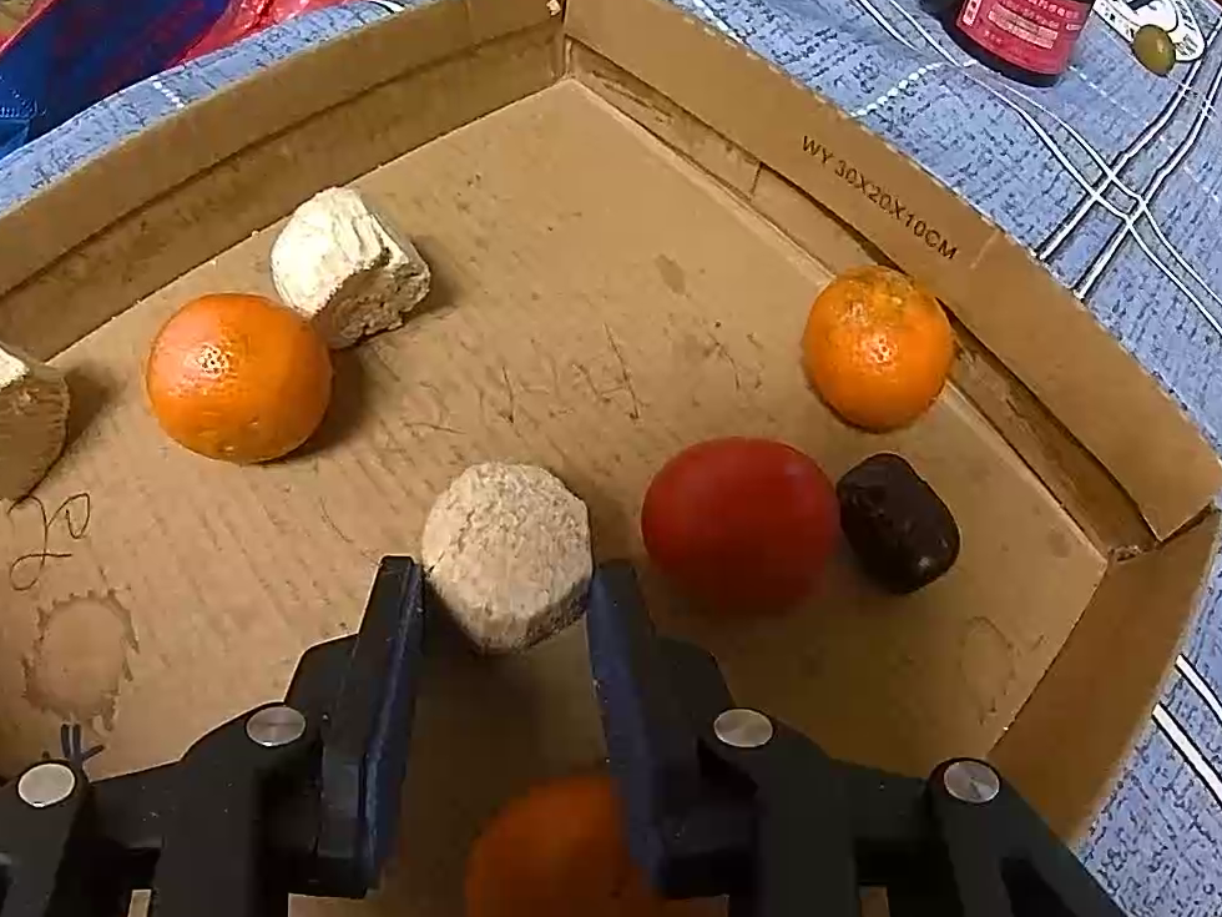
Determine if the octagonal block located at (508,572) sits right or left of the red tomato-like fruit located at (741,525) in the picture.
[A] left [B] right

A

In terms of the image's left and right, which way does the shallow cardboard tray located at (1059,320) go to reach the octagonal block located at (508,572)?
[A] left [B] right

A

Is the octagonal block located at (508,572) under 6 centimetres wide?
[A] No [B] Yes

B

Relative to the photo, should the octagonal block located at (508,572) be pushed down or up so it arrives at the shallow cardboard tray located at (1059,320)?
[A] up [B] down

A

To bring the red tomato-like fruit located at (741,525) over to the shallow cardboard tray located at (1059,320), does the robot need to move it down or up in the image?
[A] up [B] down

A

